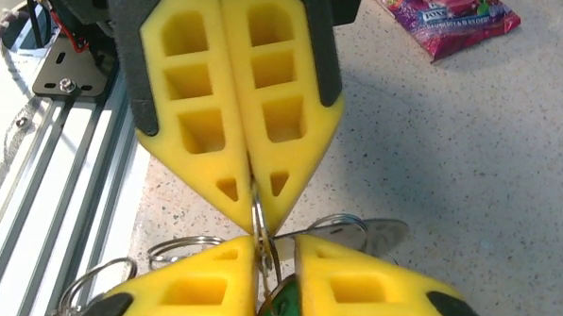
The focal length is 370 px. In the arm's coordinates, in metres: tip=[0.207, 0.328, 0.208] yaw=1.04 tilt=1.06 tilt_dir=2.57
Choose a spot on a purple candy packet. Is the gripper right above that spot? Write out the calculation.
Purple candy packet: pixel (440, 0)
Going straight down, the gripper lands at: (277, 254)
Error right in the picture ≈ 0.198 m
Error up in the picture ≈ 0.316 m
Picture right, in the arm's axes = (cos(yaw), sin(yaw)) = (cos(1.04), sin(1.04)) = (0.506, 0.862)
Picture up, in the arm's axes = (-sin(yaw), cos(yaw)) = (-0.862, 0.506)
Move = error right × picture right + error up × picture up = 0.198 × (0.506, 0.862) + 0.316 × (-0.862, 0.506) = (-0.172, 0.331) m
New position = tip + move = (0.207, 0.328) + (-0.172, 0.331) = (0.035, 0.659) m
Distance to move = √((-0.172)² + 0.331²) = 0.373 m
Lined up (within 0.02 m)? 0.373 ≥ 0.02, so no
